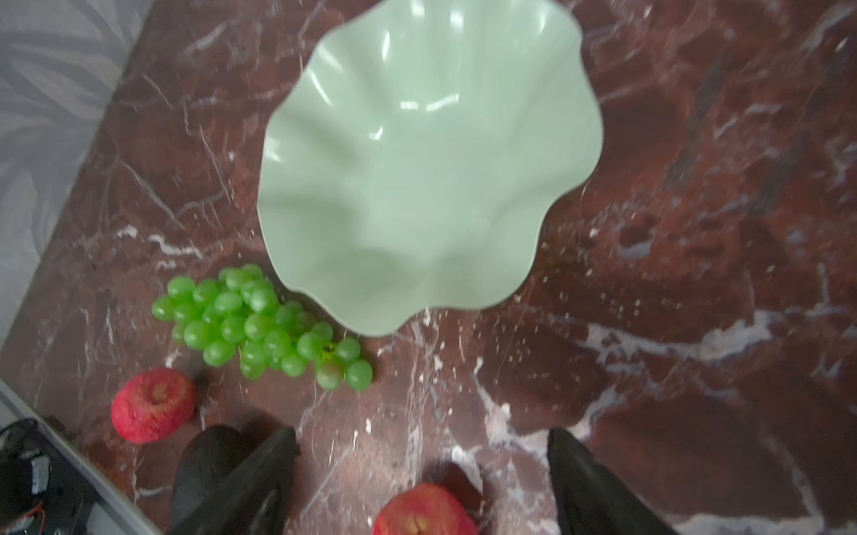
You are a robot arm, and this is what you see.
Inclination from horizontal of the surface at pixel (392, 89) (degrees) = 54
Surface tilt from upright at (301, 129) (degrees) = 40
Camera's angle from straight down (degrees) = 24
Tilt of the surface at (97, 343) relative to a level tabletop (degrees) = 0
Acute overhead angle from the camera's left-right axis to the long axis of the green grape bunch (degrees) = 17
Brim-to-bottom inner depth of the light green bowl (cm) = 5.8
